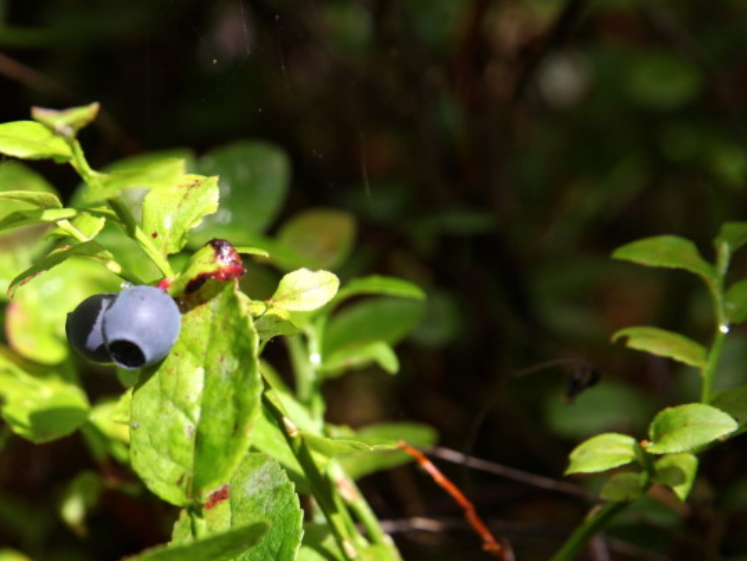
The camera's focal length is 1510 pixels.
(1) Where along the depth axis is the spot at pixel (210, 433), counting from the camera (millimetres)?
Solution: About 122 millimetres
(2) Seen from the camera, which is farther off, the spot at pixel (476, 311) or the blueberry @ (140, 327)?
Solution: The spot at pixel (476, 311)
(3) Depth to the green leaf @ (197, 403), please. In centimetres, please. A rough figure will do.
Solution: About 12 centimetres
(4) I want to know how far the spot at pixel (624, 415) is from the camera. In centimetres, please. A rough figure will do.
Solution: About 22 centimetres
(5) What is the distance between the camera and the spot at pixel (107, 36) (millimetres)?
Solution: About 254 millimetres
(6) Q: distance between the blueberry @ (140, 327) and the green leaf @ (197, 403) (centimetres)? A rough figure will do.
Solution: About 1 centimetre
